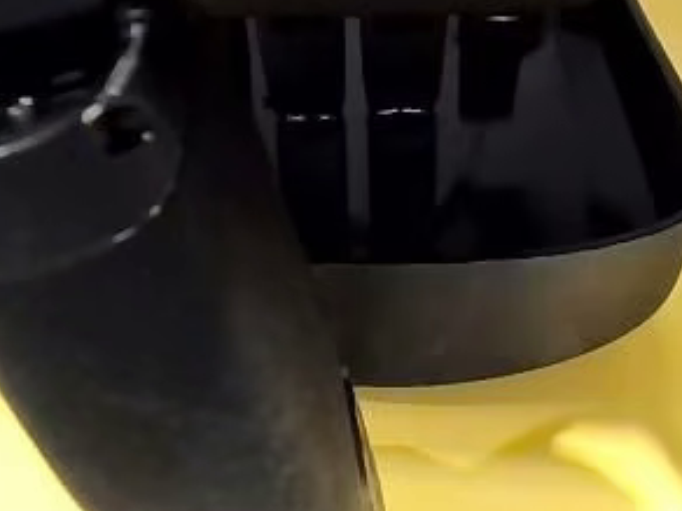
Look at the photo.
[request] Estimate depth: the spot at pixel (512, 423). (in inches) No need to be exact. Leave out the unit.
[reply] 6
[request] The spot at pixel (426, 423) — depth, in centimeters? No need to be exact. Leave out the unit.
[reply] 14
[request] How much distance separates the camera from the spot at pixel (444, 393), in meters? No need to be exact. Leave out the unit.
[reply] 0.15
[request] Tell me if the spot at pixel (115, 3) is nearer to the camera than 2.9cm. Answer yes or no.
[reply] No.
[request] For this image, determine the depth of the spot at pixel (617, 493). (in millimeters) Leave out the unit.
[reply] 136
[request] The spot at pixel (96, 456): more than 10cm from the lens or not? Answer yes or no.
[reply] No.
